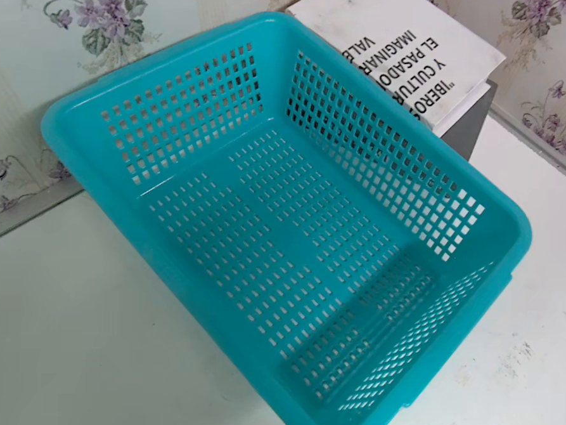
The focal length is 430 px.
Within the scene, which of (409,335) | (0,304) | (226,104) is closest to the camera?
(409,335)

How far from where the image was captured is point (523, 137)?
0.56m

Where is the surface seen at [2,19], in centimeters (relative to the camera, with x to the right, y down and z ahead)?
(-21.2, -13.8, 39.8)

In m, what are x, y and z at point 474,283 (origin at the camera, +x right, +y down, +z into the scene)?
(0.158, 0.055, 0.324)

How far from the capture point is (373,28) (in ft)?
1.68

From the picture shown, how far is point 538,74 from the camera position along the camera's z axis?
58.7 centimetres

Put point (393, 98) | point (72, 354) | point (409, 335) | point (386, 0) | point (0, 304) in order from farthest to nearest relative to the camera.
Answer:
point (386, 0) → point (393, 98) → point (0, 304) → point (72, 354) → point (409, 335)

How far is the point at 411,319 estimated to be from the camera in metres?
0.39

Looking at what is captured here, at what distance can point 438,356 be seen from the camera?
0.911ft

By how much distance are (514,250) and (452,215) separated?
7.8cm

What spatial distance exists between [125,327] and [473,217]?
0.33 metres

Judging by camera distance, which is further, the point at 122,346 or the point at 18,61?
the point at 18,61

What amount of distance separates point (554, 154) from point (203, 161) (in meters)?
0.52

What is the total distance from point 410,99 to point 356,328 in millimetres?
234

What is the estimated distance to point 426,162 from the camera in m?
0.40

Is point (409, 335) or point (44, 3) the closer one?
point (409, 335)

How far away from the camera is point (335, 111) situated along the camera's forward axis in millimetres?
468

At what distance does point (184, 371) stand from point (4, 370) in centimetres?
13.6

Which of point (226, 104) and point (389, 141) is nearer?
point (389, 141)

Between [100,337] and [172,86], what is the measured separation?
8.77 inches

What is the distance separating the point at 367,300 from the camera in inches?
16.15

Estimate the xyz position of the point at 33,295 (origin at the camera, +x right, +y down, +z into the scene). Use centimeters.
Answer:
(-21.1, 7.1, 41.2)

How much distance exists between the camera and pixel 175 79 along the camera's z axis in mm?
441
